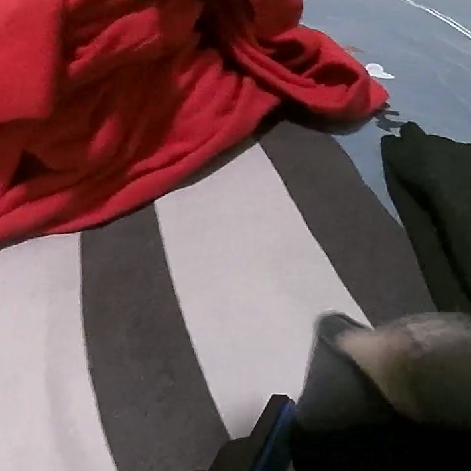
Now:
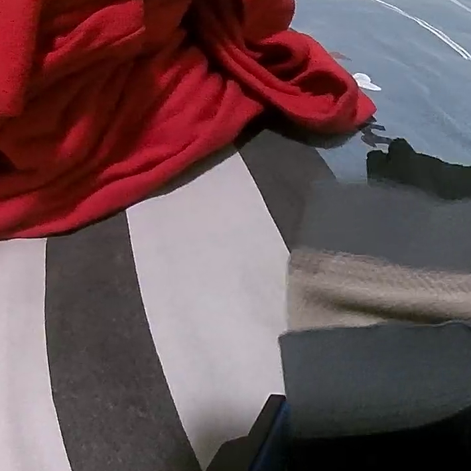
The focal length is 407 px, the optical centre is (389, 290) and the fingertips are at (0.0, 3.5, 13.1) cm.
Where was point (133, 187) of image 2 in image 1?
[160, 180]
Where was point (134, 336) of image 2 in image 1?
[165, 314]
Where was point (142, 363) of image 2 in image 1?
[173, 337]
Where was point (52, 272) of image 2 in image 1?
[88, 261]
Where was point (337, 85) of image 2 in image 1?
[349, 76]
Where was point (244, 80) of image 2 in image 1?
[259, 76]
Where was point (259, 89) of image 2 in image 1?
[274, 83]
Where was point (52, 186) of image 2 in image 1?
[83, 183]
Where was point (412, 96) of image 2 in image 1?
[426, 82]
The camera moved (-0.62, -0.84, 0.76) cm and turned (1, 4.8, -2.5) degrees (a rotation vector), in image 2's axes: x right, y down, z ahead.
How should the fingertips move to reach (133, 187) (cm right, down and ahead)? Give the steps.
In image 1: (160, 180)
Lens distortion: too large to triangulate
Estimated depth ≈ 14.4 cm
Right of the camera ≈ -10.9 cm
Down from the camera ≈ -4.4 cm
Offset = (right, down, depth) - fingertips = (-10.9, -4.4, 14.4) - (0.0, 3.5, 13.1) = (-10.9, -7.9, 1.3) cm
If I closed now, would that point be between the fingertips? no
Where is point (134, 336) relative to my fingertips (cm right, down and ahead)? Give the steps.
In image 1: (165, 314)
Lens distortion: too large to triangulate
Estimated depth ≈ 11.5 cm
Right of the camera ≈ -8.5 cm
Down from the camera ≈ 1.5 cm
Offset = (right, down, depth) - fingertips = (-8.5, 1.5, 11.5) - (0.0, 3.5, 13.1) = (-8.5, -2.0, -1.6) cm
If I closed now, would that point be between the fingertips? no
